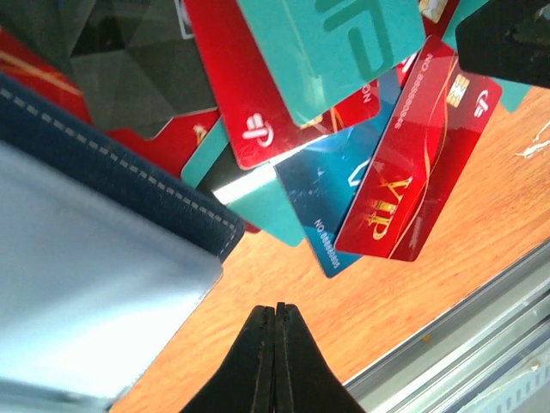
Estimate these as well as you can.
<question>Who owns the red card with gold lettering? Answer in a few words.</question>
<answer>Can't tell from the photo.</answer>
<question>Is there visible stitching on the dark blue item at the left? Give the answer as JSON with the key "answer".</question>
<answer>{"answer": "yes"}</answer>
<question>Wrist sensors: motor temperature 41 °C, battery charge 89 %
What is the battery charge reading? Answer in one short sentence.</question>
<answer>The battery charge is 89 %.</answer>
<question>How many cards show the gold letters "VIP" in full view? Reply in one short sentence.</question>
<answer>One card shows the gold letters "VIP" in full view.</answer>
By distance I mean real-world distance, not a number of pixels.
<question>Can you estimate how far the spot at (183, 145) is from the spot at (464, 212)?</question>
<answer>0.140 metres.</answer>
